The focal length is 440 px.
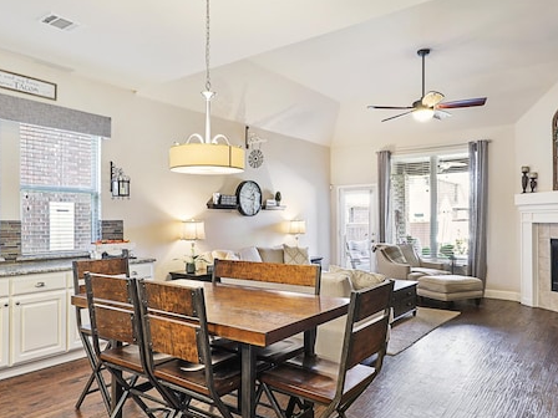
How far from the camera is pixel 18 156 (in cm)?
414

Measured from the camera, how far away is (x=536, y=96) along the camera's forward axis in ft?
21.8

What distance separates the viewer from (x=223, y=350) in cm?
247

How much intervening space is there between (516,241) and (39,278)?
6769mm

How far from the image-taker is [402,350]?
451 cm

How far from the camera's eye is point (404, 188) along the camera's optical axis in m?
8.30

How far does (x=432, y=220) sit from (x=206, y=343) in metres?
6.80

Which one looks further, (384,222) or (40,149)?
(384,222)

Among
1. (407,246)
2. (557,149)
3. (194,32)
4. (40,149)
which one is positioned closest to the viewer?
(194,32)

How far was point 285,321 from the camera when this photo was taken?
2.04 metres

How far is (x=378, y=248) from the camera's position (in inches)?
289

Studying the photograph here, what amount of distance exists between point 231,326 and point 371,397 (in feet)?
6.30

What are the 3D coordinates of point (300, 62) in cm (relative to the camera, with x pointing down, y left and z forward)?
(-197, -29, 595)

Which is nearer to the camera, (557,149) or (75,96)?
(75,96)

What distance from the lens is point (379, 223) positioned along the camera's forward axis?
8.32m

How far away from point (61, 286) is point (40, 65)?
214 cm

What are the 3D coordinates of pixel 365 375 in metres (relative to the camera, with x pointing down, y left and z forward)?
(0.84, -0.43, 2.21)

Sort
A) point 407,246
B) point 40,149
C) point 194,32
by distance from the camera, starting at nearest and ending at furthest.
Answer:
1. point 194,32
2. point 40,149
3. point 407,246

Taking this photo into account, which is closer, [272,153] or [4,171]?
[4,171]

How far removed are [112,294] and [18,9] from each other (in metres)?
2.37

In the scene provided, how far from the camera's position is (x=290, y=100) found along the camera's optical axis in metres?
6.99

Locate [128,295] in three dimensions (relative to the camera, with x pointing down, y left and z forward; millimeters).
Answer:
(436, 756, 2192)

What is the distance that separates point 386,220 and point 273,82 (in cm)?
340
